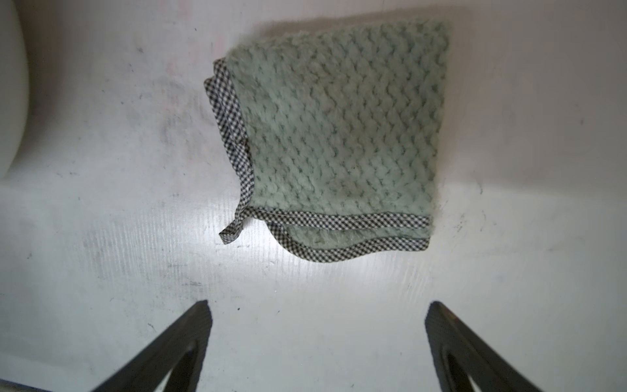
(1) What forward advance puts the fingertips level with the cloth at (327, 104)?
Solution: Approx. 6.3 cm
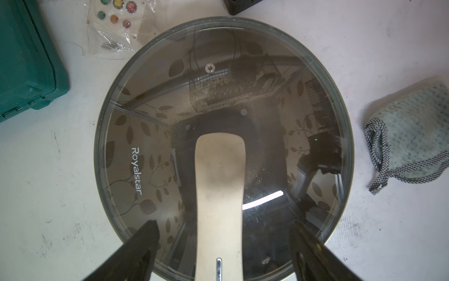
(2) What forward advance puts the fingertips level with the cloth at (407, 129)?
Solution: Approx. 18.4 cm
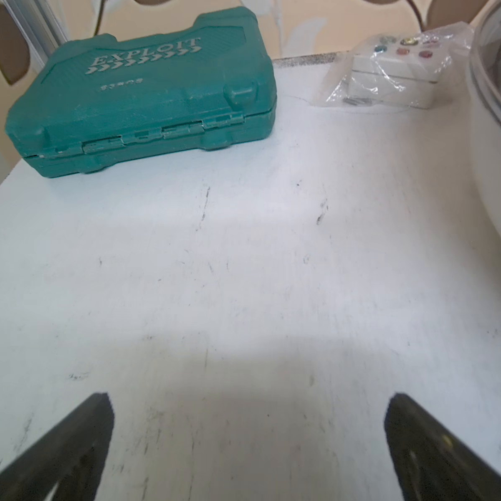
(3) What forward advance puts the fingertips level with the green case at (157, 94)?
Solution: Approx. 20.5 cm
